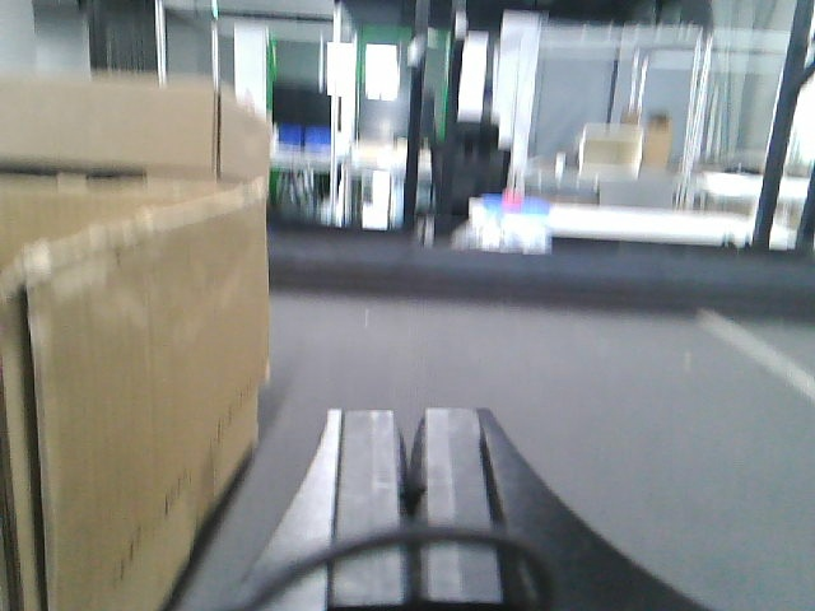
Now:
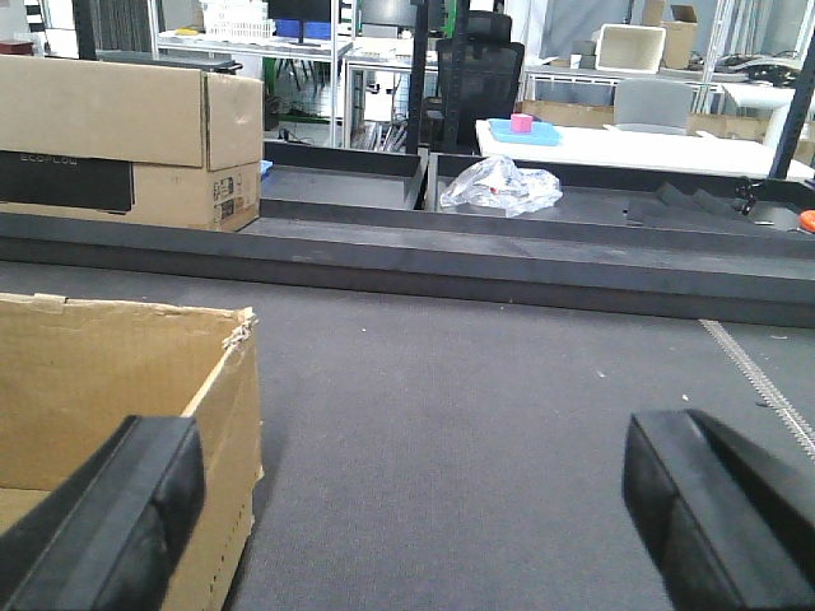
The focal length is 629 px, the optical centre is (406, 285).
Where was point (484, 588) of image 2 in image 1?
hidden
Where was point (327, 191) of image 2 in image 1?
hidden
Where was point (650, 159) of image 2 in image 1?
[637, 227]
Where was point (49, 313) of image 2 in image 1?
[69, 194]
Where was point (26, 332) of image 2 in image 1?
[45, 215]
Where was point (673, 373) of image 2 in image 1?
[674, 342]
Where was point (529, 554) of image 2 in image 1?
[539, 448]
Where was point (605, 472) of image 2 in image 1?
[612, 400]
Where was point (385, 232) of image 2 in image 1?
hidden
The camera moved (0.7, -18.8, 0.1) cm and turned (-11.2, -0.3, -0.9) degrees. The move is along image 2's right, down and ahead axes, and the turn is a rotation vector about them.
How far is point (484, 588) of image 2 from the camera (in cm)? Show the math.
Match in image 1: hidden, so can't triangulate
Depth by eye ≈ 48.8 cm
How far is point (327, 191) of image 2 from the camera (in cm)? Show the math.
Match in image 1: hidden, so can't triangulate
Depth by eye ≈ 160.0 cm
